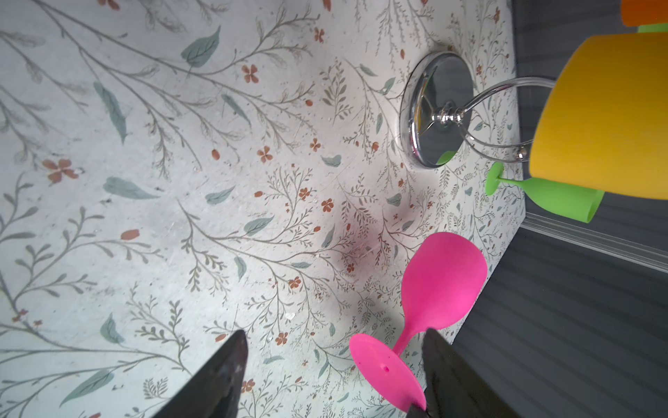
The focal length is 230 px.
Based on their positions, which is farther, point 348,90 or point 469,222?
point 469,222

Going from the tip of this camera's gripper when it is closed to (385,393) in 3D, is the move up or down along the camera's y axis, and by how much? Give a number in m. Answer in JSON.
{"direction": "down", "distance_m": 0.106}

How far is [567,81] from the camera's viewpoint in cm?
13.2

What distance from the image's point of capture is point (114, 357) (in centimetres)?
19.6

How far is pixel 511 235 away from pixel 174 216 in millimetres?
871

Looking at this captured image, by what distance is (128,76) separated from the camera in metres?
0.154

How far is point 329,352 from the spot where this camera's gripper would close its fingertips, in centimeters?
31.0

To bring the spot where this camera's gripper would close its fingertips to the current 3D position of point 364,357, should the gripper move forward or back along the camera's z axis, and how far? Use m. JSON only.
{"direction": "forward", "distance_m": 0.122}

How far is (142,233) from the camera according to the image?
0.599ft

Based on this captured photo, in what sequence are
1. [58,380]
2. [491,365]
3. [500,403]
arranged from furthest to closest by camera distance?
1. [491,365]
2. [58,380]
3. [500,403]

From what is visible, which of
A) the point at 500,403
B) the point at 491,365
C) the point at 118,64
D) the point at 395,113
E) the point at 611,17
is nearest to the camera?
the point at 500,403

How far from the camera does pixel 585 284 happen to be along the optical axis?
2.145 ft

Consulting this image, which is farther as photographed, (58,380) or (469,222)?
(469,222)

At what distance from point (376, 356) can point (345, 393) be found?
0.975 ft

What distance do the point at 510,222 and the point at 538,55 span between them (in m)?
0.405

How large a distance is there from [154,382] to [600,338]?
92.4 cm

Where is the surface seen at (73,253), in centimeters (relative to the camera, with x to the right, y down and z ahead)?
(-18.2, 2.8, 16.3)

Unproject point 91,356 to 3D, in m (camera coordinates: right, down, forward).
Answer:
(-0.193, 0.109, 0.186)

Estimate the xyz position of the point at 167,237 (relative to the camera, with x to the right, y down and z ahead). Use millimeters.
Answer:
(-138, 22, 193)

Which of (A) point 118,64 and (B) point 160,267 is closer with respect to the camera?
(A) point 118,64

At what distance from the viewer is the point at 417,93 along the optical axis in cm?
28.9

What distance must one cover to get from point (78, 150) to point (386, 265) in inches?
14.35

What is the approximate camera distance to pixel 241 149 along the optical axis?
0.207 m

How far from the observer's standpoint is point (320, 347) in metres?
0.345

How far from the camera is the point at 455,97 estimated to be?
328mm

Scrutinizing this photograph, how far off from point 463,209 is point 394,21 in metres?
0.362

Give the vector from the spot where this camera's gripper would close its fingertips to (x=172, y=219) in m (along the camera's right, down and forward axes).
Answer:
(-0.132, -0.043, 0.098)
